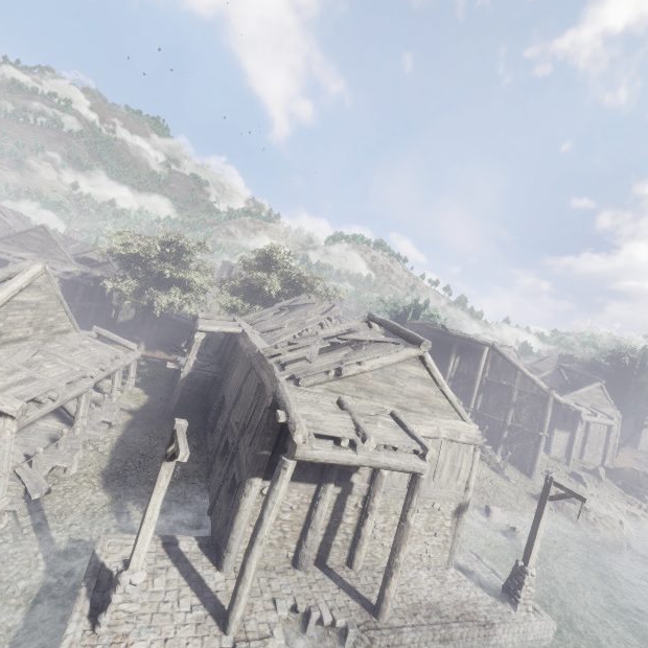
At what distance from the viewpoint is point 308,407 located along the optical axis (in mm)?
10213

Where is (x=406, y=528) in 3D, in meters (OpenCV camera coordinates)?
(2.51, 6.29, 10.33)

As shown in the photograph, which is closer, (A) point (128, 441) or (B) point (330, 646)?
(B) point (330, 646)

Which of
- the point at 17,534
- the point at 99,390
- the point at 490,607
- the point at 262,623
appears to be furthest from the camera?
the point at 99,390

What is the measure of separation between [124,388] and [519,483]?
90.0 feet

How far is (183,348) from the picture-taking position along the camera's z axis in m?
23.2

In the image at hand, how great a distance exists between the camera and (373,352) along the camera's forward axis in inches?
471

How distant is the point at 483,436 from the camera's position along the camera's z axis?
2575cm

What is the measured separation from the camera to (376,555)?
1284cm

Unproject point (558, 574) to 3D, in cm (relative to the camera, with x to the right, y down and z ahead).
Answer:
(1168, 1250, 1683)

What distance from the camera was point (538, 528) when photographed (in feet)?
42.9

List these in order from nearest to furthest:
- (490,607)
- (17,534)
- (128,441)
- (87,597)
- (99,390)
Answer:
(87,597), (17,534), (490,607), (128,441), (99,390)

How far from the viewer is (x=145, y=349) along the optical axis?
104ft

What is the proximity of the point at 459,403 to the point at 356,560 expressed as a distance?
6957 mm

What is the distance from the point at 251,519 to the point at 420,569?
7.60 meters

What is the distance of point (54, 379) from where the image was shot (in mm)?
11293

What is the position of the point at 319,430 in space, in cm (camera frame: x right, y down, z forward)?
(-13, 293, 922)

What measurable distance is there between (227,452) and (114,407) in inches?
307

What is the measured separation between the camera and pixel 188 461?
655 inches

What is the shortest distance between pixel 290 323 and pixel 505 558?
16216 mm

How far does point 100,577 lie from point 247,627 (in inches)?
159

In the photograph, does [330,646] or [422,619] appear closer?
[330,646]

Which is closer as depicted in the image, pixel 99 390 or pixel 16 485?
pixel 16 485
